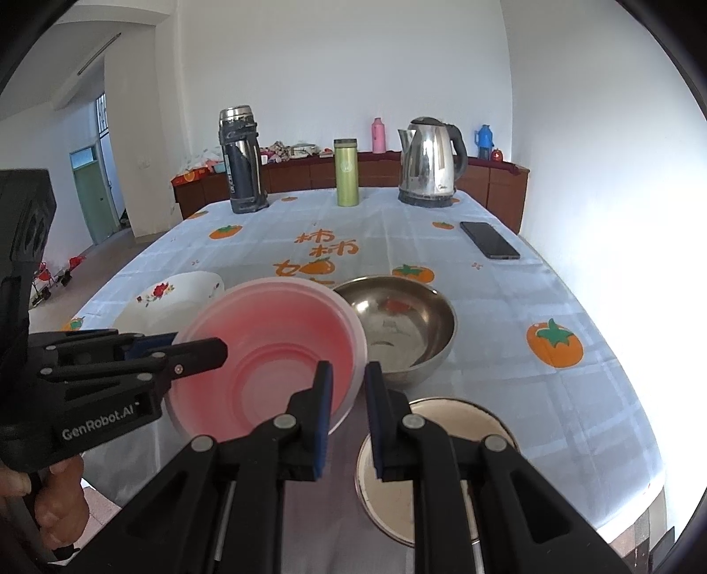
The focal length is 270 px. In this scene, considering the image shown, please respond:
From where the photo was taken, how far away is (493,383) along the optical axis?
0.735 feet

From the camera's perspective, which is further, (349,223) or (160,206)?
(160,206)

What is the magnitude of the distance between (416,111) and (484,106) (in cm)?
71.9

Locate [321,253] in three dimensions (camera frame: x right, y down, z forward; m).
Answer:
(-0.043, -0.086, 0.466)

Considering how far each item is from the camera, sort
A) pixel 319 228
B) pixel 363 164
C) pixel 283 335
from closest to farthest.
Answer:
pixel 283 335 → pixel 319 228 → pixel 363 164

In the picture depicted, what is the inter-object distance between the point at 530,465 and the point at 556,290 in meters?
0.404

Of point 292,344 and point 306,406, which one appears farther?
point 292,344

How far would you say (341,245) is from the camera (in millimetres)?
481

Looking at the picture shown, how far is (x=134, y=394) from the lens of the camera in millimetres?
72

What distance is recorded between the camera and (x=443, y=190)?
646mm

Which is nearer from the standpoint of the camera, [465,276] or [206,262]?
[465,276]

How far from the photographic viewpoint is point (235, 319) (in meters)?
0.164

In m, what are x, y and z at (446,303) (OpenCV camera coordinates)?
(0.091, 0.001, 0.233)

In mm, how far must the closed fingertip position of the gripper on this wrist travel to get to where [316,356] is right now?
41

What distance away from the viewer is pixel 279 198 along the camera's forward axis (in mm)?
837

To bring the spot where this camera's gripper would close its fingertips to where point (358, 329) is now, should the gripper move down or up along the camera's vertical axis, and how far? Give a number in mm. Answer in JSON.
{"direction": "up", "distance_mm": 23}

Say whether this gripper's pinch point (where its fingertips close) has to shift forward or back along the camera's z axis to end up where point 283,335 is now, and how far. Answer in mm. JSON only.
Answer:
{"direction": "forward", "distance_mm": 43}

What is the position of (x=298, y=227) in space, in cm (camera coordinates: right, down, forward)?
(-10.6, -16.8, 58.2)

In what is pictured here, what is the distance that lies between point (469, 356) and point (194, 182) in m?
2.926

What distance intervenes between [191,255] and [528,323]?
0.627 meters

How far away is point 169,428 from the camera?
19.8 centimetres

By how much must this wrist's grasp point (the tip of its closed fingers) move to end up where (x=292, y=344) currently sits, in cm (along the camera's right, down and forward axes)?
(-3.5, -0.9, 4.3)

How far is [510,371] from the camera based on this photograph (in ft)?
0.759

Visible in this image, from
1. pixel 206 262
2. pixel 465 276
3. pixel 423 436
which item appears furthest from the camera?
pixel 206 262

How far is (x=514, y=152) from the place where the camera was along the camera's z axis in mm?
2043

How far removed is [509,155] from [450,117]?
0.746 m

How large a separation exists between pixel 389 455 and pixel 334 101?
2844 millimetres
